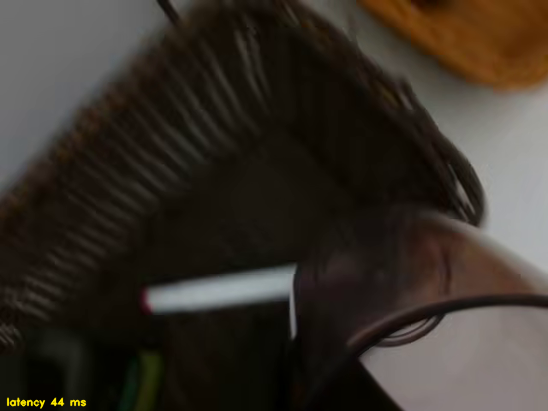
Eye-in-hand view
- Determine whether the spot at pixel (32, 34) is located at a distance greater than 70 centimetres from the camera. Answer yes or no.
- No.
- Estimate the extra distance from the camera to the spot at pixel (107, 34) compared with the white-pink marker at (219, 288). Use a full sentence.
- How much farther the spot at pixel (107, 34) is than the white-pink marker at (219, 288) from the camera: 5.5 centimetres.
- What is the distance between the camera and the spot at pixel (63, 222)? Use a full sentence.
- The distance between the lens and the spot at pixel (63, 222) is 33.8 centimetres.
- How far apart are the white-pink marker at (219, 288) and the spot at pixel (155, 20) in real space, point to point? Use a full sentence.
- The 3D distance between the white-pink marker at (219, 288) and the spot at pixel (155, 20) comes to 20.9 centimetres.
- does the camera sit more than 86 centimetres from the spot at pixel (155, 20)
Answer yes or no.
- No.
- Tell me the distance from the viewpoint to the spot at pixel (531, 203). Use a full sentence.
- As far as I can tell, the spot at pixel (531, 203) is 31.8 centimetres from the camera.
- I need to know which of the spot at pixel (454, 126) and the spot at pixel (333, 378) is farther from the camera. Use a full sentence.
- Of the spot at pixel (454, 126) and the spot at pixel (333, 378), the camera is farther from the spot at pixel (454, 126).
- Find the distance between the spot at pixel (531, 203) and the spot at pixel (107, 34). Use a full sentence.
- The spot at pixel (107, 34) lies at a distance from the spot at pixel (531, 203) of about 32.4 centimetres.
